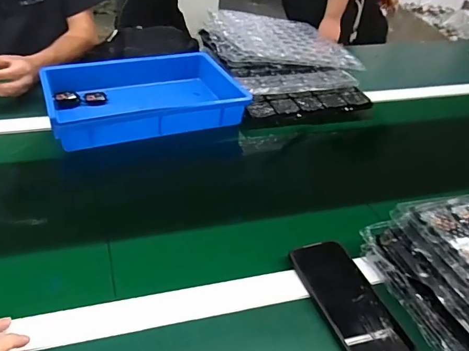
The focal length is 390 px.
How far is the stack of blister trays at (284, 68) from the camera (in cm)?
91.2
